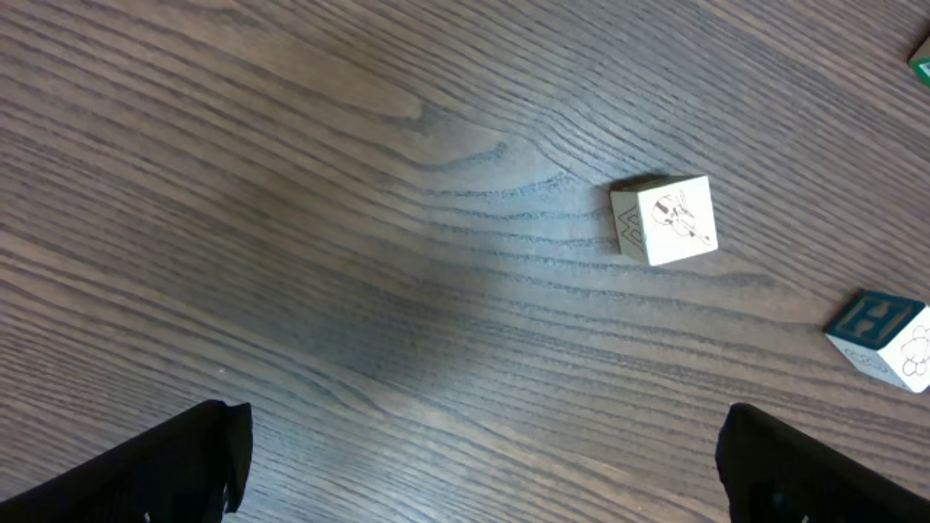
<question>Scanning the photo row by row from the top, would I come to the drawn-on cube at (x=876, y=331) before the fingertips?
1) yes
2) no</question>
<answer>1</answer>
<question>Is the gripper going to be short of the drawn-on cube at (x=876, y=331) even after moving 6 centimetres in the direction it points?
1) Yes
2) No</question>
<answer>1</answer>
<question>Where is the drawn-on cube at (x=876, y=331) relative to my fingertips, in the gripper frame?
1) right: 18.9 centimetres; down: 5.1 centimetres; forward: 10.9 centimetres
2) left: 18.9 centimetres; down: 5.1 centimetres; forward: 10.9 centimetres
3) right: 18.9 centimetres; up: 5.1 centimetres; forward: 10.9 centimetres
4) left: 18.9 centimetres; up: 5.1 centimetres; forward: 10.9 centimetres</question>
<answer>1</answer>
